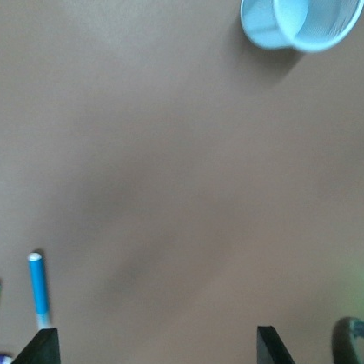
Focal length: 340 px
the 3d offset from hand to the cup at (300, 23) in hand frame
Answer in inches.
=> 6.0 to the right, then 9.8 up, then 10.0 forward
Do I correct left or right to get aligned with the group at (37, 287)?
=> left
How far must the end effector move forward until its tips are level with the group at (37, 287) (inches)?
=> 11.8
